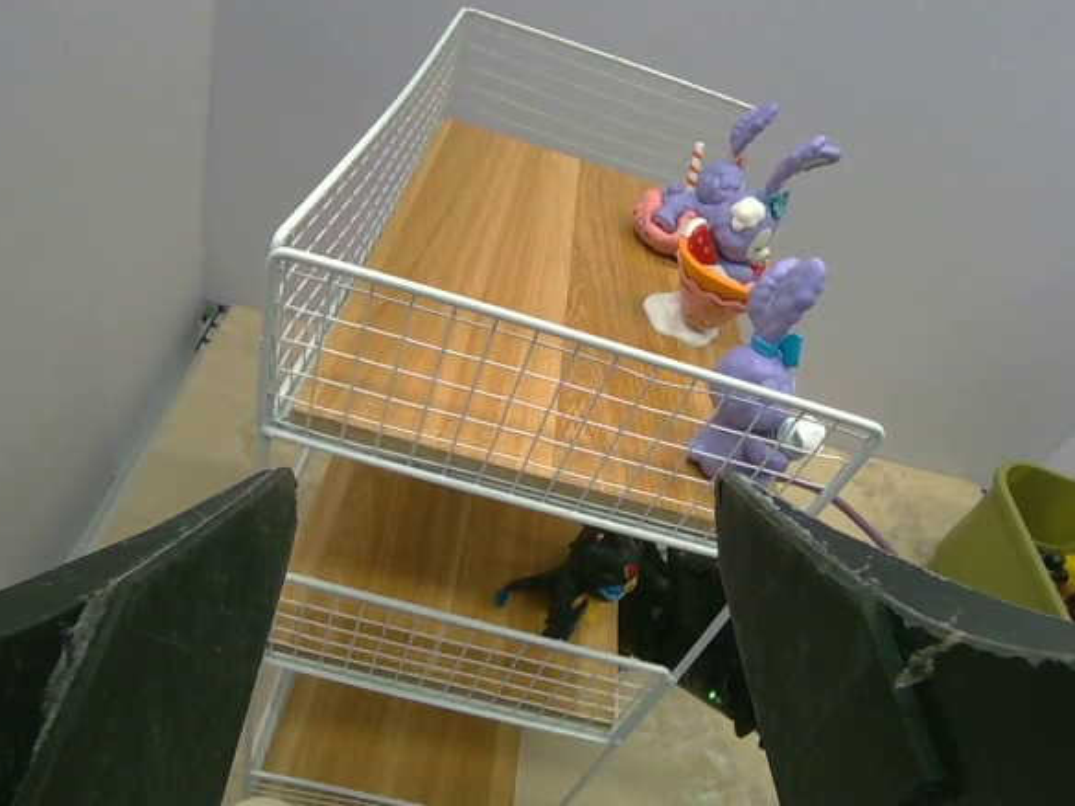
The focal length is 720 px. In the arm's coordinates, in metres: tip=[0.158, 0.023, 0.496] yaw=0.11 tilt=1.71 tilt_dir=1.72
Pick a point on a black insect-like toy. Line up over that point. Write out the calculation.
Black insect-like toy: pixel (601, 567)
Where the gripper would land: (433, 652)
Gap right in the picture ≈ 0.101 m
Gap up in the picture ≈ 0.126 m
Picture right, in the arm's axes = (cos(yaw), sin(yaw)) = (cos(0.11), sin(0.11)) = (0.994, 0.110)
Picture up, in the arm's axes = (-sin(yaw), cos(yaw)) = (-0.110, 0.994)
Move = gap right × picture right + gap up × picture up = 0.101 × (0.994, 0.110) + 0.126 × (-0.110, 0.994) = (0.087, 0.136) m
New position = tip + move = (0.158, 0.023) + (0.087, 0.136) = (0.245, 0.159) m
Length of the move = √(0.087² + 0.136²) = 0.161 m
Lined up to begin with (within 0.02 m)? 0.161 ≥ 0.02, so no
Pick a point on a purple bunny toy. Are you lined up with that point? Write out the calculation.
Purple bunny toy: pixel (753, 437)
Where the gripper would land: (433, 652)
Gap right in the picture ≈ 0.102 m
Gap up in the picture ≈ 0.082 m
Picture right, in the arm's axes = (cos(yaw), sin(yaw)) = (cos(0.11), sin(0.11)) = (0.994, 0.110)
Picture up, in the arm's axes = (-sin(yaw), cos(yaw)) = (-0.110, 0.994)
Move = gap right × picture right + gap up × picture up = 0.102 × (0.994, 0.110) + 0.082 × (-0.110, 0.994) = (0.092, 0.093) m
New position = tip + move = (0.158, 0.023) + (0.092, 0.093) = (0.250, 0.116) m
Length of the move = √(0.092² + 0.093²) = 0.131 m
Lined up (within 0.02 m)? 0.131 ≥ 0.02, so no
